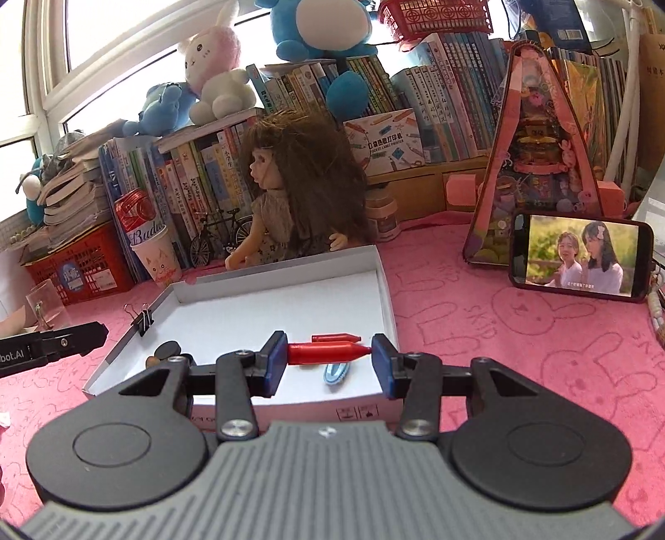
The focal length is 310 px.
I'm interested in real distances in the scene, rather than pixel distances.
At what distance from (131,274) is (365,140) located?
21.05 inches

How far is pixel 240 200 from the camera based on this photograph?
0.546 m

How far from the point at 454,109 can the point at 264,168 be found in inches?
12.85

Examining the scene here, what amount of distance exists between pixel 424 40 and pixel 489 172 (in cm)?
33.3

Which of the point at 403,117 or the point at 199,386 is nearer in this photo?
the point at 199,386

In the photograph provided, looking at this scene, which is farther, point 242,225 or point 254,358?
point 242,225

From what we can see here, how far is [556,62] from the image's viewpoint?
0.339 metres

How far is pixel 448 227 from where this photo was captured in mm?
461

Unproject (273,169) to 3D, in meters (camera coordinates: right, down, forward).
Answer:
(-0.073, -0.126, 0.396)

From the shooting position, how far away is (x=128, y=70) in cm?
56.0

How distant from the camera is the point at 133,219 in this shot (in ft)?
1.462

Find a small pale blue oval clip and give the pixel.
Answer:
(336,370)

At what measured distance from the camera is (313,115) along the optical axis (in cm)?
38.0

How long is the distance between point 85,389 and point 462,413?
0.338m

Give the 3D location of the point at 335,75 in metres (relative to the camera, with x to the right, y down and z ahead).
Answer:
(0.012, -0.328, 0.468)

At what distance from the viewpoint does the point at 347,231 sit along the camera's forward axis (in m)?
0.404

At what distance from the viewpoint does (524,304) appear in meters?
0.257

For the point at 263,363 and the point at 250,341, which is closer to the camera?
the point at 263,363
